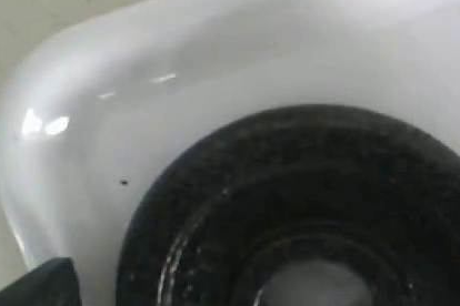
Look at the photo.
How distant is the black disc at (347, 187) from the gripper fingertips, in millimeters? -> 25
